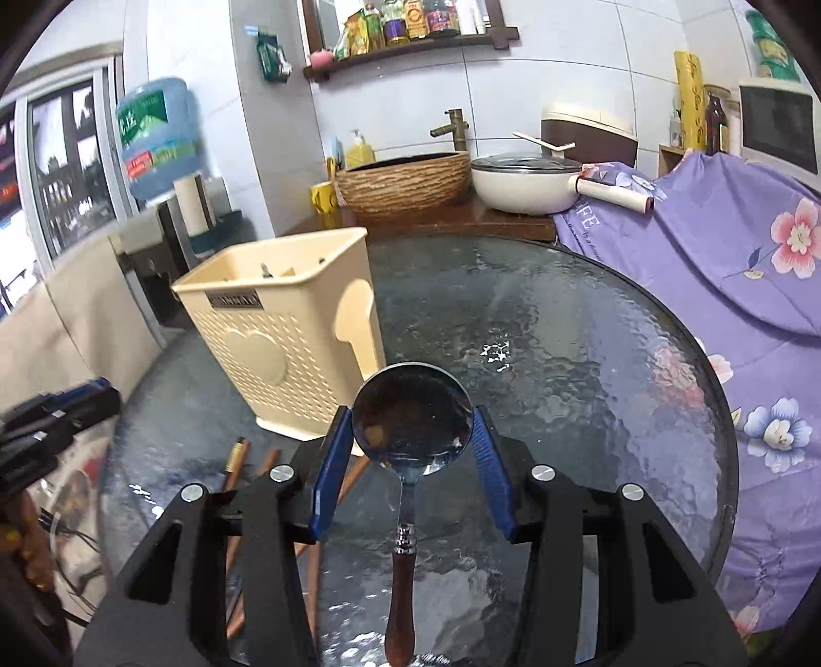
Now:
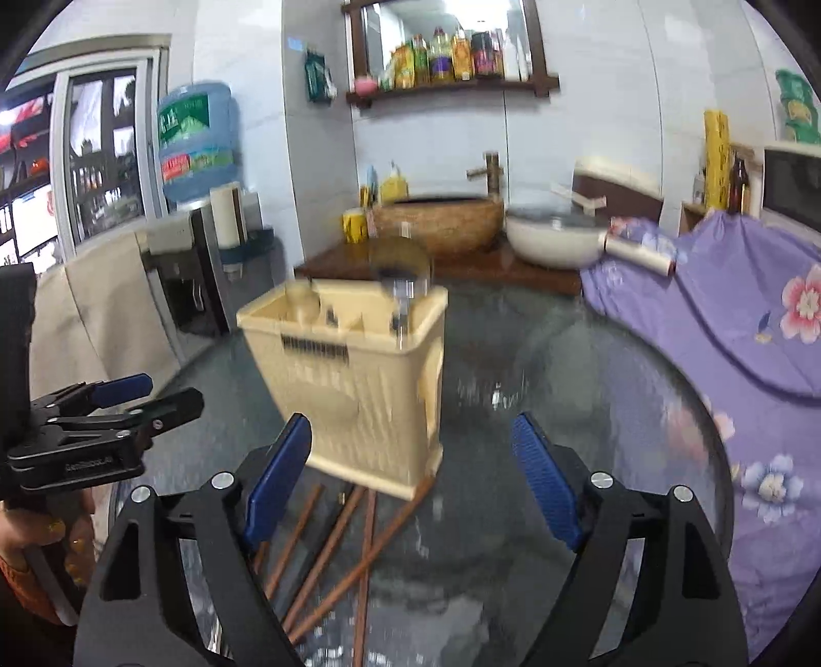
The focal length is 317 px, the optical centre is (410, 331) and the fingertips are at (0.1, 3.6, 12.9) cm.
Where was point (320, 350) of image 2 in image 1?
[239, 300]
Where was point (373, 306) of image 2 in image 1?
[297, 254]
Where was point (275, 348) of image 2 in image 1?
[203, 310]
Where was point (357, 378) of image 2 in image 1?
[273, 320]
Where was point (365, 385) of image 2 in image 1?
[281, 326]
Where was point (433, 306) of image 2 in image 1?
[351, 238]
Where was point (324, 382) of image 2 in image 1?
[249, 333]
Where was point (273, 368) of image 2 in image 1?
[209, 332]
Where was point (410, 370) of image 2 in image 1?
[314, 300]
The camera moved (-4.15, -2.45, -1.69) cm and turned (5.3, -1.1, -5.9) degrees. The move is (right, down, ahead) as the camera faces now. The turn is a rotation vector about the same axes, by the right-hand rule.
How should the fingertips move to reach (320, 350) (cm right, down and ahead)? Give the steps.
Same point in image 1: (239, 300)
Lens distortion: too large to triangulate
Depth ~ 18.3 cm
Right of the camera = (x - centre x) * depth / focal length = (320 - 410) * 18.3 / 317 = -5.2 cm
Down from the camera = (y - centre y) * depth / focal length = (350 - 331) * 18.3 / 317 = 1.1 cm
From the fingertips = (right, down, depth) - fingertips = (-5.2, 1.1, 18.3) - (0.1, 3.6, 12.9) = (-5.3, -2.5, 5.4) cm
Between the fingers? no
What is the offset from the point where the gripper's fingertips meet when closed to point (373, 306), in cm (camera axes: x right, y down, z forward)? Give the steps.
Same point in image 1: (297, 254)
Lens distortion: too large to triangulate
Depth ~ 23.5 cm
Right of the camera = (x - centre x) * depth / focal length = (373 - 410) * 23.5 / 317 = -2.7 cm
Down from the camera = (y - centre y) * depth / focal length = (306 - 331) * 23.5 / 317 = -1.9 cm
From the fingertips = (right, down, depth) - fingertips = (-2.7, -1.9, 23.5) - (0.1, 3.6, 12.9) = (-2.8, -5.5, 10.6) cm
Between the fingers? no
